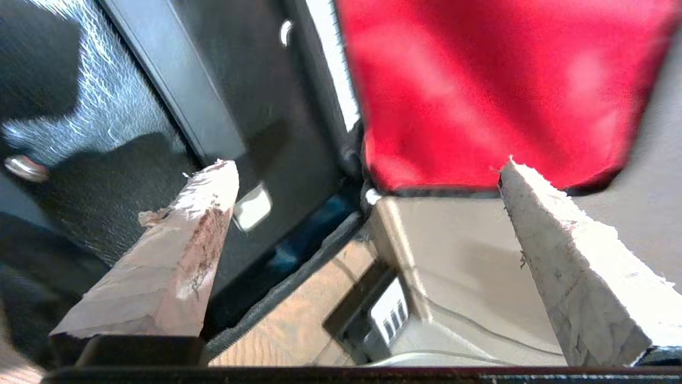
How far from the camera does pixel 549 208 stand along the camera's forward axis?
3.65 inches

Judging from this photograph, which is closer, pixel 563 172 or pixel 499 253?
pixel 563 172

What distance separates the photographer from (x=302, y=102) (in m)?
0.25

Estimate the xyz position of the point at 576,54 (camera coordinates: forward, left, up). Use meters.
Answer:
(0.189, -0.127, 0.077)

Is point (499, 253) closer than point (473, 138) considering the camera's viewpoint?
No

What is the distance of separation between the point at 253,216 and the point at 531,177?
186mm

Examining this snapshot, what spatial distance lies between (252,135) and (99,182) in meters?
0.09

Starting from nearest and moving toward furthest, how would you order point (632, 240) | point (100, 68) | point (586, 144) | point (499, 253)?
point (100, 68)
point (586, 144)
point (632, 240)
point (499, 253)

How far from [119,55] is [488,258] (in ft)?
1.38

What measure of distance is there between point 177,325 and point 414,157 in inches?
9.15

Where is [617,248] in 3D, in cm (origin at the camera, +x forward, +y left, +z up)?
(8.1, -6.4, -1.2)

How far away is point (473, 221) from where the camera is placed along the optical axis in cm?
40.3

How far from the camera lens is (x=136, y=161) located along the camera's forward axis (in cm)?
18.4

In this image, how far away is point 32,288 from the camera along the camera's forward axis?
173mm

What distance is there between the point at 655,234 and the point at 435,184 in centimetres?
16.9

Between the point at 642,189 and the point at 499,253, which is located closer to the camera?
the point at 642,189

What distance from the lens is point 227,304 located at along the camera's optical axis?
0.804ft

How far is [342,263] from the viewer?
0.60 m

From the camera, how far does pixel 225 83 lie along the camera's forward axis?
0.20 m

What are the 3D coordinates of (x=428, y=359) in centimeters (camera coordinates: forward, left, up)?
(72.1, -17.6, -34.1)

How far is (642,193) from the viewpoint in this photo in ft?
0.81

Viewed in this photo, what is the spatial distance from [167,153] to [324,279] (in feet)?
1.39

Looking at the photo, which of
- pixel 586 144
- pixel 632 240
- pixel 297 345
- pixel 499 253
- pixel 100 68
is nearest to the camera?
pixel 100 68
